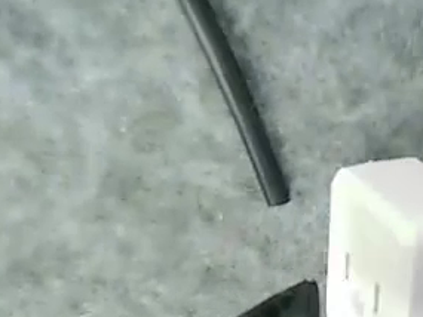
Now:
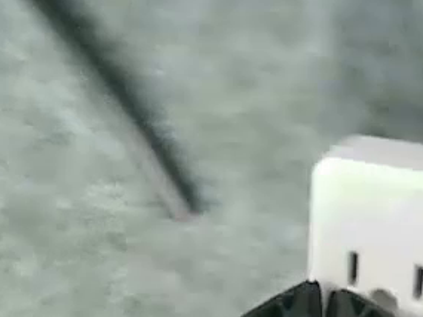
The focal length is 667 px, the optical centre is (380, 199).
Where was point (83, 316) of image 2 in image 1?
[164, 275]
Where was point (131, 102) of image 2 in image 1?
[250, 95]
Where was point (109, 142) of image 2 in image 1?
[221, 127]
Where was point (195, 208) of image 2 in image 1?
[286, 195]
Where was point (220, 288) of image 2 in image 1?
[296, 268]
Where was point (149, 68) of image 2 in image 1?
[273, 67]
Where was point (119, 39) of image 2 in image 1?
[251, 35]
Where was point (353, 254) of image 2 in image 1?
moved
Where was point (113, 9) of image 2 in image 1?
[251, 8]
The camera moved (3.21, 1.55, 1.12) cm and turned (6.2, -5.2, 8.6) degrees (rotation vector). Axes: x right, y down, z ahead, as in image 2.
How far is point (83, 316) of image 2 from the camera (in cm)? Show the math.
Same point in image 1: (164, 275)
Lens distortion: small
With the camera's turn undone = (164, 275) rotated by (-6.2, 5.2, -8.6) degrees = (244, 373)
Shift in x = 244 − 83 = 161 px
Pixels from centre = 244 − 380 = -136 px
Depth = (focal length × move right − pixels from centre × move ahead) ÷ shift = (667 × 3.21 − (-136) × 1.12) ÷ 161 = (2141.07 − (-152.32)) ÷ 161 = 2293.39 ÷ 161 = 14.2 cm
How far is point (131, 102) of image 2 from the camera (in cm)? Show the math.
Same point in image 1: (250, 95)
Lens distortion: small
With the camera's turn undone = (250, 95) rotated by (-6.2, 5.2, -8.6) degrees = (304, 184)
Shift in x = 304 − 131 = 173 px
Pixels from centre = 304 − 380 = -76 px
Depth = (focal length × move right − pixels from centre × move ahead) ÷ shift = (667 × 3.21 − (-76) × 1.12) ÷ 173 = (2141.07 − (-85.12)) ÷ 173 = 2226.19 ÷ 173 = 12.9 cm
